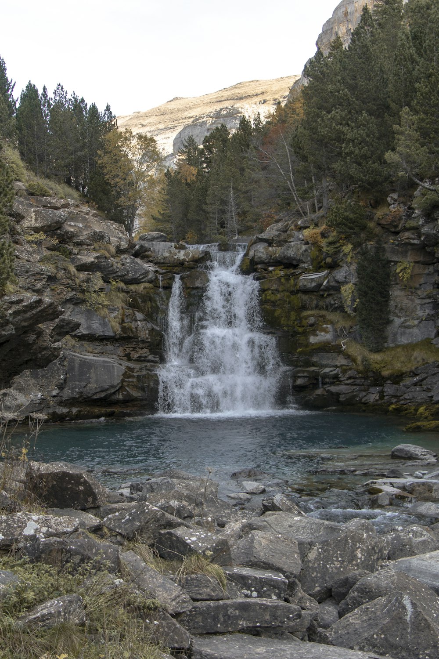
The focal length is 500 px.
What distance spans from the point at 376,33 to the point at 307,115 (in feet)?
24.4

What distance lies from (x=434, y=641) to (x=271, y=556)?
79.3 inches

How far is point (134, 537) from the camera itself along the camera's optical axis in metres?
6.46

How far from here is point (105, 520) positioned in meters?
6.82

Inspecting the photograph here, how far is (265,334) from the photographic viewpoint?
3266cm

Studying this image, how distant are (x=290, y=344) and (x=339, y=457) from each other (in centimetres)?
1375

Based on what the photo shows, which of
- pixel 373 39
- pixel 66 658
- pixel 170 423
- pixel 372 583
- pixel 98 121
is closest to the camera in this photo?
pixel 66 658

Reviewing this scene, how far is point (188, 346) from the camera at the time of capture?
3272 cm

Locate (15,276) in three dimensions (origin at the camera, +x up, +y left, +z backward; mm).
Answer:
(1957, 7625, -18812)

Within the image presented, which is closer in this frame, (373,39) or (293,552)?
(293,552)

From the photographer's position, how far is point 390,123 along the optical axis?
29.6 m

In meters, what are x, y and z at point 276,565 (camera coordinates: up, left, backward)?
(-2.82, -0.68, -6.03)

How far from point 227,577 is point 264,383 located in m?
25.7

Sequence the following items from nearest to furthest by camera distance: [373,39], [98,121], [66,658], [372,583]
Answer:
[66,658] < [372,583] < [373,39] < [98,121]

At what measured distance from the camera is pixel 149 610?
461cm

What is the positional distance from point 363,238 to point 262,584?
28.1 metres

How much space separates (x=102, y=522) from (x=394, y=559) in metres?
4.22

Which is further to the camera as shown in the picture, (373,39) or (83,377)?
(373,39)

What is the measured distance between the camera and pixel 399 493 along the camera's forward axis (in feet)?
43.3

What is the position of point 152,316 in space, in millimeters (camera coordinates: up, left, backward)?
(879, 4394, -33094)

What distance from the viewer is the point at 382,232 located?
30.8 metres

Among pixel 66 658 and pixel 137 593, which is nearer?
pixel 66 658

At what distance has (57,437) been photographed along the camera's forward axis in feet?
75.6
